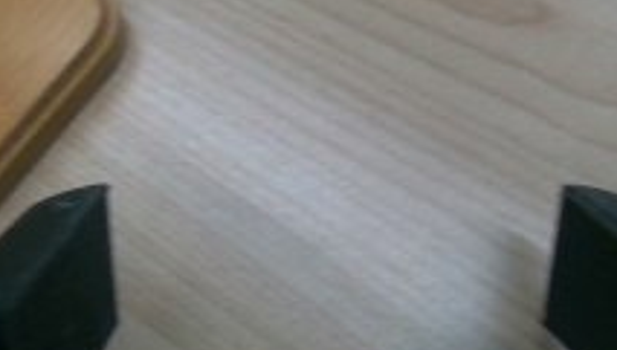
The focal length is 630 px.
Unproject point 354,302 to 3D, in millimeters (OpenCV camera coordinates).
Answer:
(8, 22, 111)

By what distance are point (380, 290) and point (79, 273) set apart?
5.4 centimetres

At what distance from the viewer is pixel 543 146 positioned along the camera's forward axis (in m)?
0.120

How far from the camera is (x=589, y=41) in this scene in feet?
0.417

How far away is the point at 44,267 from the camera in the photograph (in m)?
0.067

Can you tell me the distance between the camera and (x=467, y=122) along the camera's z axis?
122 millimetres

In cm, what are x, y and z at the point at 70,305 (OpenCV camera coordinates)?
(-2.8, 1.6, 7.4)

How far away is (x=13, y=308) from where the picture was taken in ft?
0.199

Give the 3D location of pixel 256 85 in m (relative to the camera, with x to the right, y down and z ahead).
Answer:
(-0.011, -0.018, 0.126)

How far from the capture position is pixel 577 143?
120 millimetres

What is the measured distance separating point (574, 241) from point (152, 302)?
0.070m

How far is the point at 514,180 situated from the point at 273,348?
0.175ft

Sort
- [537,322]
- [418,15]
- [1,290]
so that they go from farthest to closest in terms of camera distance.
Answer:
[418,15], [537,322], [1,290]

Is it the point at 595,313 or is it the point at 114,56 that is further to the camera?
the point at 114,56

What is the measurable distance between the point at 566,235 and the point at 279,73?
0.064 metres

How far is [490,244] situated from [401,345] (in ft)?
0.080

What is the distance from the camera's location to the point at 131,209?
0.118m

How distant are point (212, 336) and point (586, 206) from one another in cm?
6.4

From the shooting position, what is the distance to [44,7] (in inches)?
4.85

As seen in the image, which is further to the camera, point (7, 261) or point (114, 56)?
point (114, 56)

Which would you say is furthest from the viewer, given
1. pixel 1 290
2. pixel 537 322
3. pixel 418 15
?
pixel 418 15

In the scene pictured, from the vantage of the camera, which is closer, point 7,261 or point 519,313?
point 7,261

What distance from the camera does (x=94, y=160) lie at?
0.121 metres
